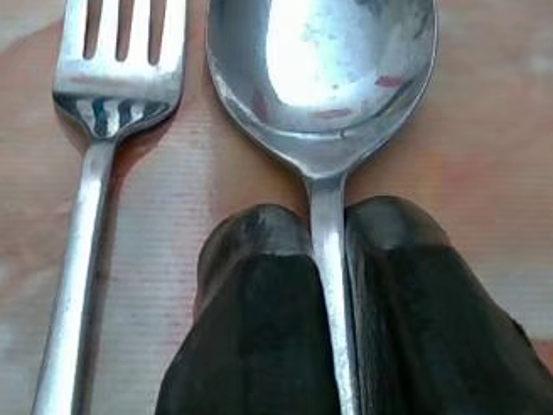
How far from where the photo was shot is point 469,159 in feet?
0.413

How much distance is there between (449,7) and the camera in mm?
150

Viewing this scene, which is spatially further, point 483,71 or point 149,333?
point 483,71

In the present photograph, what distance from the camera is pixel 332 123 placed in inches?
4.87

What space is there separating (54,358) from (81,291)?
0.43 inches

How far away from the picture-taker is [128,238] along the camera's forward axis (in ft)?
0.355

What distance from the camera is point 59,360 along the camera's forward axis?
0.092 metres

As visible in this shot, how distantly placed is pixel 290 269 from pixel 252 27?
0.202ft

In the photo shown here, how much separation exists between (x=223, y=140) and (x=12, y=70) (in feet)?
0.135

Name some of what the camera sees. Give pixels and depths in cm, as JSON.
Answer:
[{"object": "spoon", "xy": [322, 14], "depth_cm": 12.7}, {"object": "fork", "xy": [93, 164], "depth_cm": 10.9}]

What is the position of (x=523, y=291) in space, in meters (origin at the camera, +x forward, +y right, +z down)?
(0.113, 0.040, 0.014)

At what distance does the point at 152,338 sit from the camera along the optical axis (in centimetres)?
10.0

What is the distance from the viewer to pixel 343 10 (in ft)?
0.418

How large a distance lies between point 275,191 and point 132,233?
27 millimetres

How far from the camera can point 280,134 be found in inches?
4.88

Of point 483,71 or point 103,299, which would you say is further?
point 483,71

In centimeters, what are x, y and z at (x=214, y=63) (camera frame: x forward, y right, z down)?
(12.9, -1.2, -2.7)
